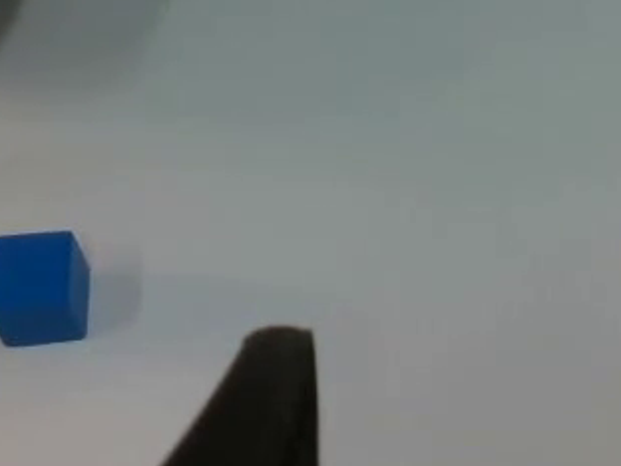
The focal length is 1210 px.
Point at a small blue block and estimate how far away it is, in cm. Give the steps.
Position in the image: (38, 271)
Edge pixels: (35, 233), (35, 343)
Span in pixels = 343 − 233 = 110 px
True span ≈ 3.8 cm
Depth = focal length × true span / span in pixels = 1210 × 3.8 / 110 = 41.8 cm
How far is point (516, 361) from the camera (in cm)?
42.1
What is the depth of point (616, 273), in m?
0.44
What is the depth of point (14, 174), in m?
0.48
